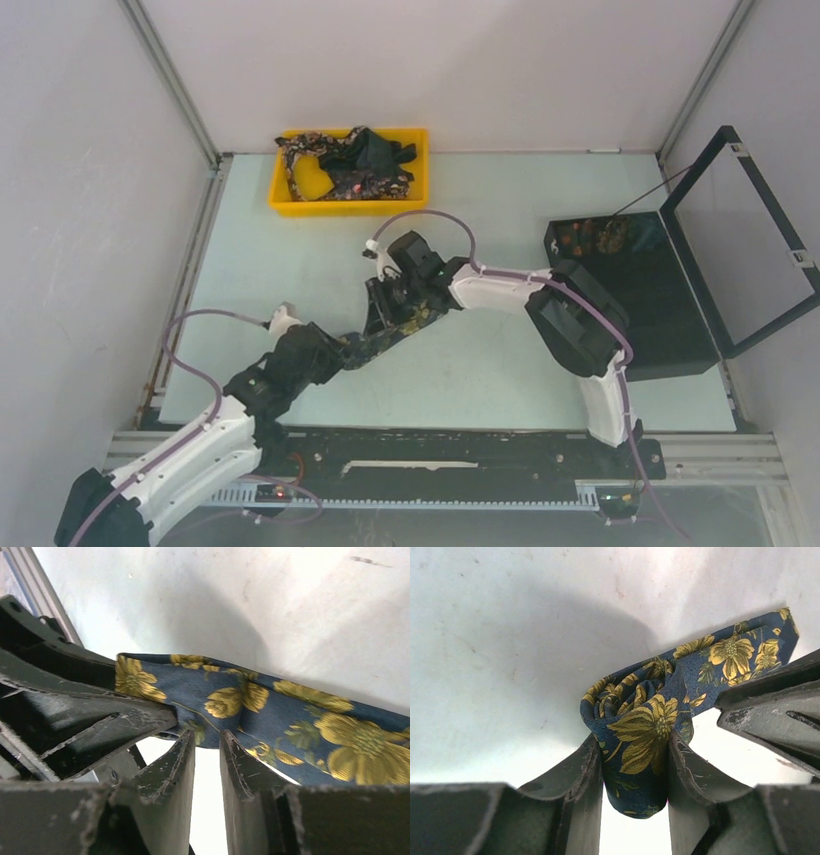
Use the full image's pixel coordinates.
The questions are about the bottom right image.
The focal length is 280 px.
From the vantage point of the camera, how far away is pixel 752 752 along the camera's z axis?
30.6 centimetres

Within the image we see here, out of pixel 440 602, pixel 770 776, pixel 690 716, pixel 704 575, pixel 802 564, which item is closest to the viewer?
pixel 440 602

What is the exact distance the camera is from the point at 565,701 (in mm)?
156

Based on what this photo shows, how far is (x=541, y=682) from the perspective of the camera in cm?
14.6

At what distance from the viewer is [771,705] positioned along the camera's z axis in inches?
5.22

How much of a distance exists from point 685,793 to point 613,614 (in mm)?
122

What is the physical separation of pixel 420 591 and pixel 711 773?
0.407 feet

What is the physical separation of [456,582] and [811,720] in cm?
17.3

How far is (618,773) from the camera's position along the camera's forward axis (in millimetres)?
114

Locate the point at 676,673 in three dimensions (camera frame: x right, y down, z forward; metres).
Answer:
(0.031, -0.014, 0.136)

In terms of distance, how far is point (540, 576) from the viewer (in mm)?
133

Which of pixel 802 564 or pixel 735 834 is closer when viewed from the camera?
pixel 735 834

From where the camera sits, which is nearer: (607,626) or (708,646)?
(607,626)

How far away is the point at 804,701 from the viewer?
12.7cm

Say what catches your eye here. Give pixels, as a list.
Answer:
- tie (727,659)

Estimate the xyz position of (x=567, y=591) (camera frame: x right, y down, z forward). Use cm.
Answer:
(-2.4, -5.5, 14.2)

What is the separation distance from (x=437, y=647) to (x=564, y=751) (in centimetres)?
8.0

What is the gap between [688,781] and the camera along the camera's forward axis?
0.252 feet
